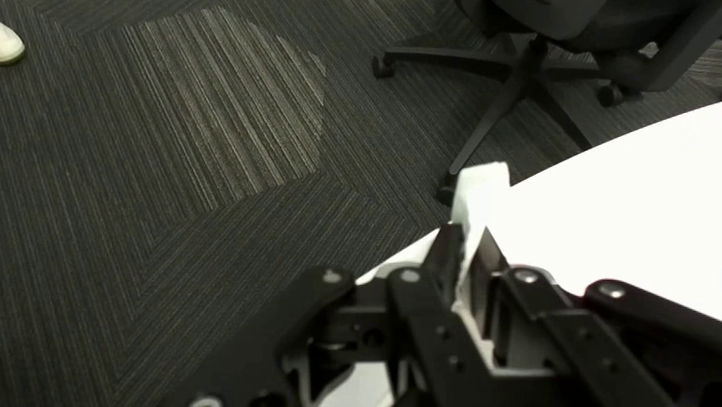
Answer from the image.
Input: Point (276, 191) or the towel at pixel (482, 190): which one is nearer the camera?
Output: The towel at pixel (482, 190) is nearer.
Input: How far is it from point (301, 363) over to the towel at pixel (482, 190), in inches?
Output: About 3.8 in.
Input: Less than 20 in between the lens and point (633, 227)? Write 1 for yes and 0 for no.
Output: 1
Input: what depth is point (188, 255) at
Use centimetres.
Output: Somewhere near 102.0 cm.
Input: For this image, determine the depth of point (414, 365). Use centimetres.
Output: Its depth is about 10.1 cm.
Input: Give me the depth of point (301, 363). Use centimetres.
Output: Approximately 10.1 cm.
